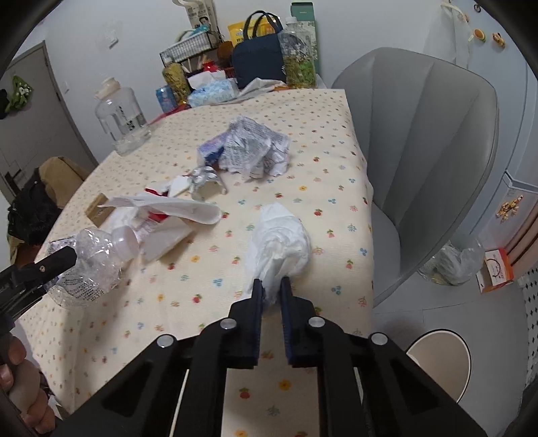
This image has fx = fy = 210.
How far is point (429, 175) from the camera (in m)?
0.336
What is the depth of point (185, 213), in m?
0.165
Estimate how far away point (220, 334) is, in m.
0.069
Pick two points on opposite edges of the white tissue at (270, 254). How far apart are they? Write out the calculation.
Actual span ≈ 6.9 cm
Edge pixels: (244, 289), (297, 218)
Span in pixels = √((297 - 244)² + (289 - 218)²) = 89 px
